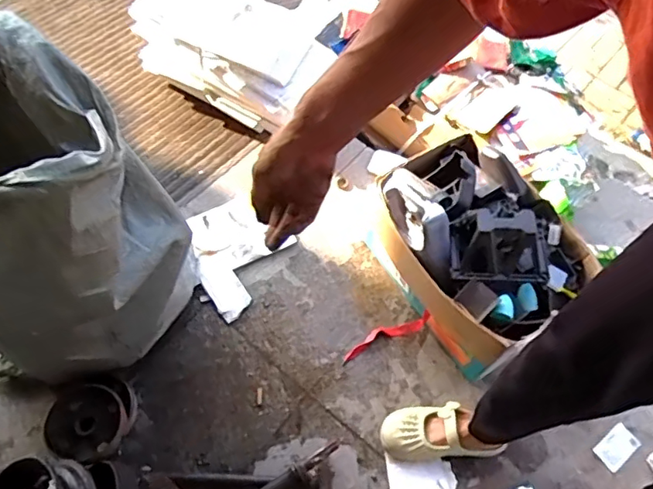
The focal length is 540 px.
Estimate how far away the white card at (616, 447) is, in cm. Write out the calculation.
Opposite edges: (631, 433), (602, 463)
Real size: about 8.4 cm
Size in the image = sqrt((631 - 602)^2 + (463 - 433)^2) = 42 px
Distance = focal length * real size / size in the image = 540 * 8.4 / 42 = 108.0 cm
